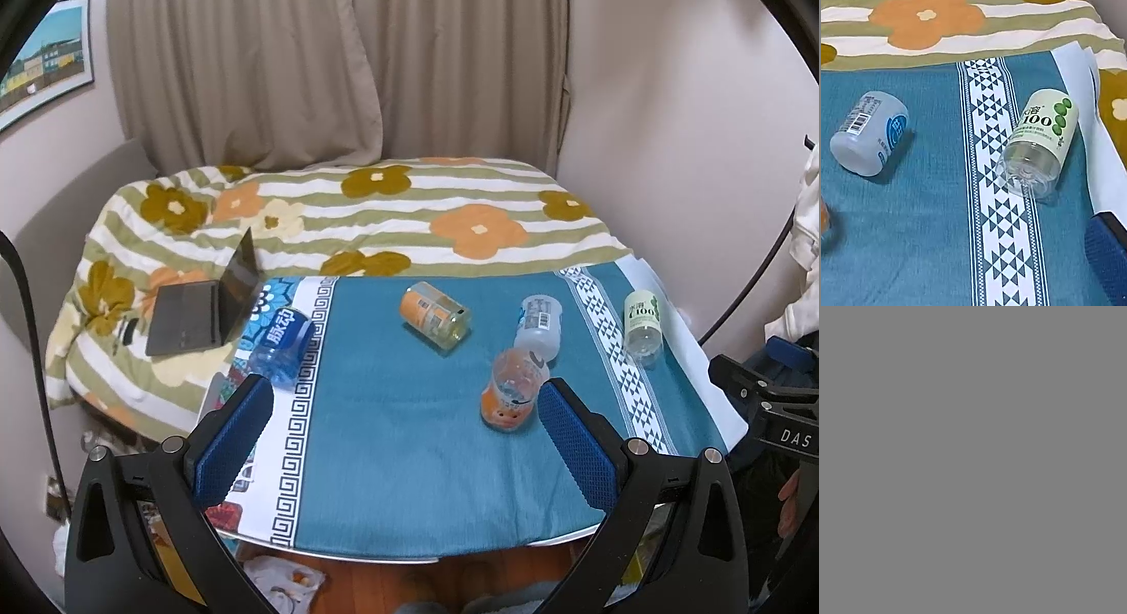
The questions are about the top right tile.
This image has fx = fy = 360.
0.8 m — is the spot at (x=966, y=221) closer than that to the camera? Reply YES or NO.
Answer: YES.
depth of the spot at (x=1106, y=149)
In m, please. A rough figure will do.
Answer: 0.34 m.
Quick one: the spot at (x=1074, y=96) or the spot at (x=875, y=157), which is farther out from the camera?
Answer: The spot at (x=1074, y=96).
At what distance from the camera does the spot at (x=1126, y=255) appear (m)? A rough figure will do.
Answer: 0.09 m.
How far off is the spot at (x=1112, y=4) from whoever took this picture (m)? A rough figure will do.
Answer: 1.05 m.
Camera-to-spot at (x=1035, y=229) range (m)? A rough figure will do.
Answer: 0.34 m.
